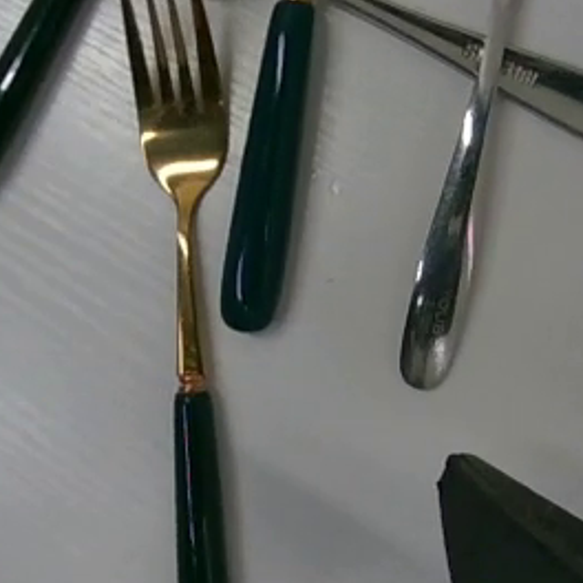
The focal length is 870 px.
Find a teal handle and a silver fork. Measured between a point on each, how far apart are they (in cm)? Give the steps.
Teal handle: pixel (266, 146), depth ≈ 21.9 cm
Silver fork: pixel (480, 124), depth ≈ 21.3 cm
Difference in the image plane ≈ 5.3 cm
Depth difference = 21.9 - 21.3 = 0.6 cm
Distance = √(difference in the image plane² + depth difference²) = √(5.3² + 0.6²) = 5.3 cm
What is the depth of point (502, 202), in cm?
21.6
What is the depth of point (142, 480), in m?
0.246
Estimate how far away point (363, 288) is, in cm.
22.6
